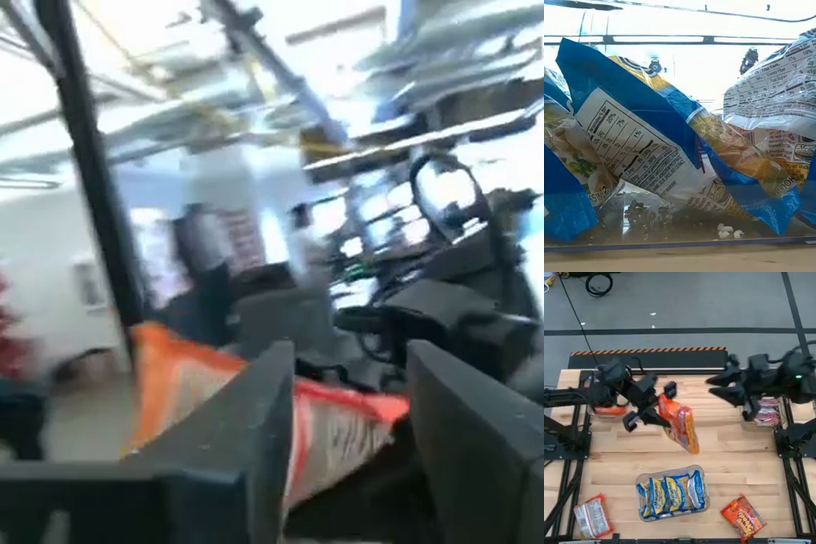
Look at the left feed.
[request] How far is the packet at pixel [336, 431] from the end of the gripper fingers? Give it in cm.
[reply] 8.8
